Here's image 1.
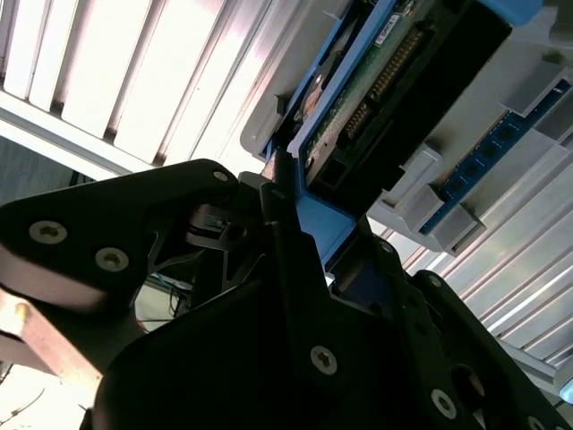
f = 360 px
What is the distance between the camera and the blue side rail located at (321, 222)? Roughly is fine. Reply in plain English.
From the look of it, the blue side rail located at (321, 222) is 12 cm from the camera.
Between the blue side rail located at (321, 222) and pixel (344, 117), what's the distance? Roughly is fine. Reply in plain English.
The actual distance between the blue side rail located at (321, 222) and pixel (344, 117) is close to 4 cm.
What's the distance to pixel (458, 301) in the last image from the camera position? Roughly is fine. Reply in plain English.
The camera is separated from pixel (458, 301) in the last image by 11 cm.
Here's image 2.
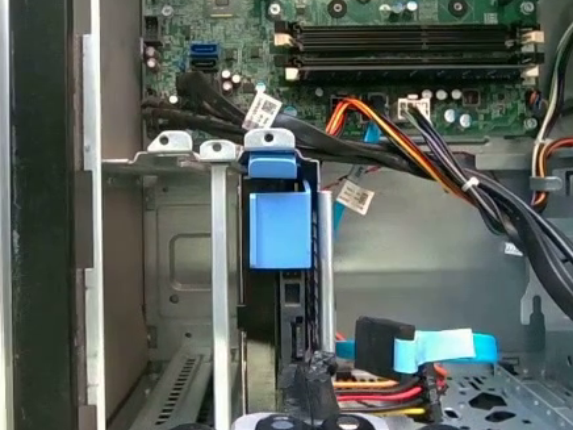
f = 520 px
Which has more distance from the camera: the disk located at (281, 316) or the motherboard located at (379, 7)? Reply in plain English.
Of the two, the motherboard located at (379, 7) and the disk located at (281, 316), the farther is the motherboard.
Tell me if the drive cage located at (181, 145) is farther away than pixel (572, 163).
no
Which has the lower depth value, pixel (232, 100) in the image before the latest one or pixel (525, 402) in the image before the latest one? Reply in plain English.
Of pixel (232, 100) in the image before the latest one and pixel (525, 402) in the image before the latest one, nearest the camera position is pixel (525, 402) in the image before the latest one.
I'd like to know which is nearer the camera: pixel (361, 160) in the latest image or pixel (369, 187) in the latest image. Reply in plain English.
In the comparison between pixel (361, 160) in the latest image and pixel (369, 187) in the latest image, the closer to the camera is pixel (361, 160) in the latest image.
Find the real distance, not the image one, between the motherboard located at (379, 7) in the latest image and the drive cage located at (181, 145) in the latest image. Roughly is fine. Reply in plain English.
The real-world distance between the motherboard located at (379, 7) in the latest image and the drive cage located at (181, 145) in the latest image is approximately 20 cm.
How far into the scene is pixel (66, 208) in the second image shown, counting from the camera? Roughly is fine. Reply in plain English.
The distance from the camera to pixel (66, 208) in the second image shown comes out to 16 cm.
